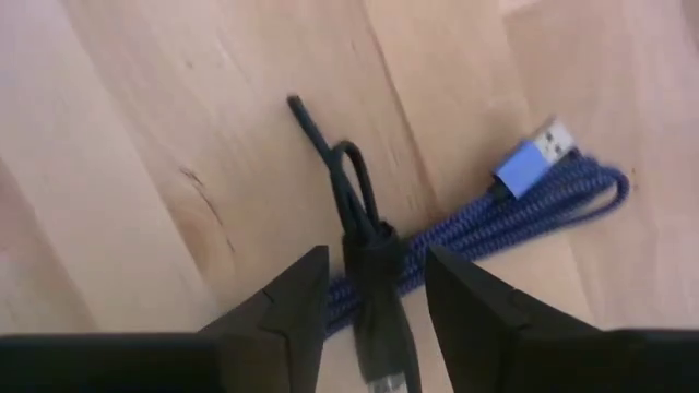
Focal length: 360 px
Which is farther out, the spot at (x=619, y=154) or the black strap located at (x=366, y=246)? spot at (x=619, y=154)
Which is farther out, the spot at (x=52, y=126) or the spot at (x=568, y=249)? spot at (x=568, y=249)
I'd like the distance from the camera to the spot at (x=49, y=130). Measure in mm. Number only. 118
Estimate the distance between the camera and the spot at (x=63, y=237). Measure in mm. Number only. 123
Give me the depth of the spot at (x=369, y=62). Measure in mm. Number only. 125
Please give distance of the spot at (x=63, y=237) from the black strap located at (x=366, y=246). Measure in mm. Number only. 106
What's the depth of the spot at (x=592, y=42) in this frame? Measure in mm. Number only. 133
